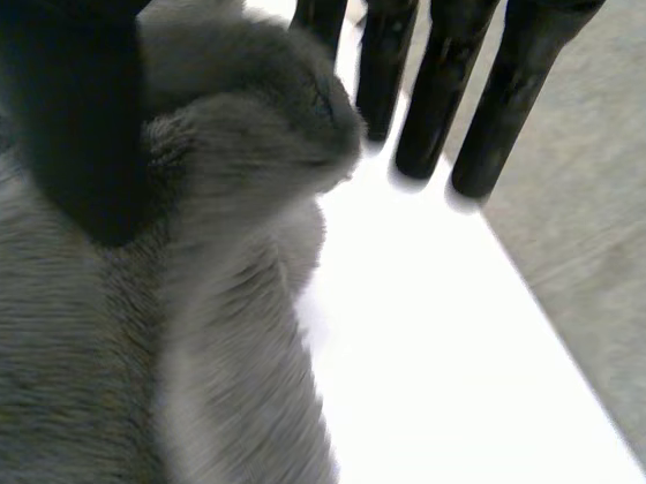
point (503, 399) observed depth: 0.384 metres
distance from camera to point (623, 326): 0.553 metres
point (630, 12)/point (489, 363) closer to camera: point (489, 363)
measured depth of point (601, 476): 0.434 metres
point (527, 341) distance to camera: 0.504 metres
point (414, 252) depth value: 0.429 metres
